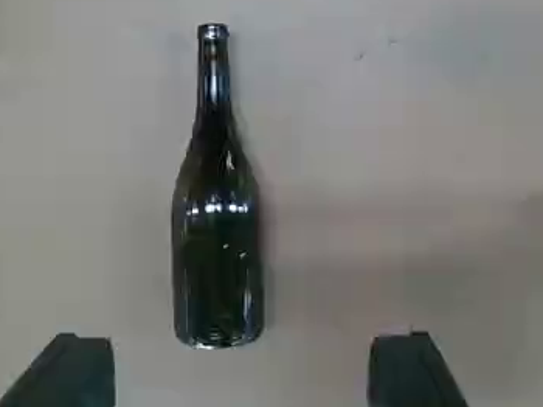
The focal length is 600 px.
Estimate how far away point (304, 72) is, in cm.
59.5
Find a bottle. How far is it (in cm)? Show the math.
Pixel: (217, 221)
Edge pixels: (208, 24), (220, 348)
Span in pixels = √((220 - 208)² + (348 - 24)²) = 324 px
Actual span ≈ 29.6 cm
Distance = focal length · actual span / span in pixels = 600 · 29.6 / 324 = 54.8 cm
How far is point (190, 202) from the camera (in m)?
0.55
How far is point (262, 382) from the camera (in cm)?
63.0
